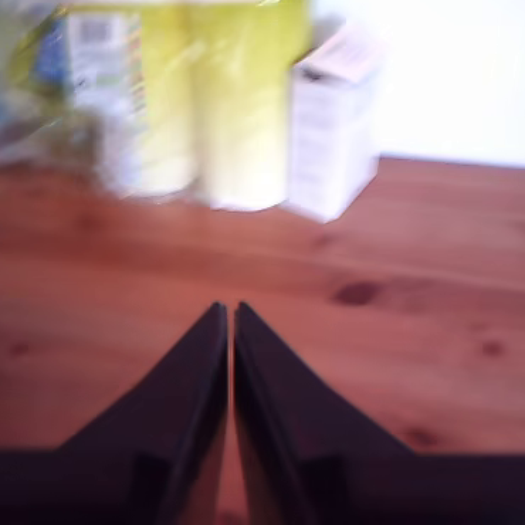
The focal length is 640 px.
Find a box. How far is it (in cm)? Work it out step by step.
Pixel: (334, 155)
Edge pixels: (330, 220), (338, 30)
Size in pixels = √((338 - 330)² + (220 - 30)²) = 190 px
Actual size ≈ 18.4 cm
Depth = focal length · actual size / size in pixels = 640 · 18.4 / 190 = 62.0 cm
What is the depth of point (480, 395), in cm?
46.1
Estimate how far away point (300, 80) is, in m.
0.57
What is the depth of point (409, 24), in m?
0.64
